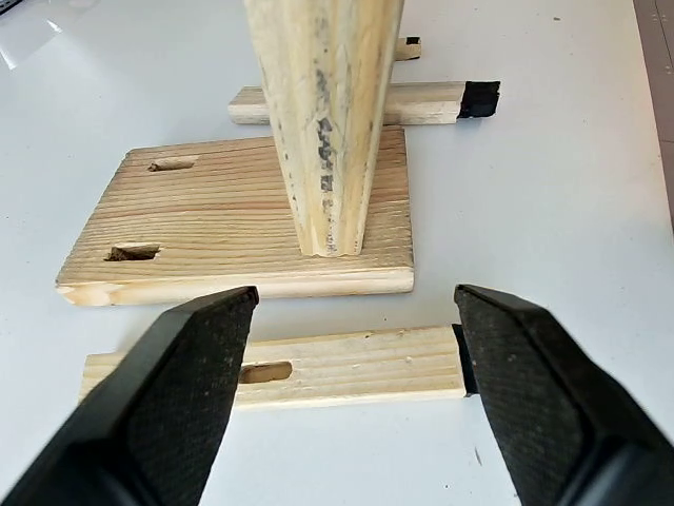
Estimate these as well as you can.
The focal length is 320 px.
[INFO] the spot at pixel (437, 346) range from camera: 0.157 m
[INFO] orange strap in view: false
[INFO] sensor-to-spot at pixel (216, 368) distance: 0.077 m
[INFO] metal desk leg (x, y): no metal desk leg visible
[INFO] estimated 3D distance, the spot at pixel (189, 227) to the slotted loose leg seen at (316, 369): 0.133 m
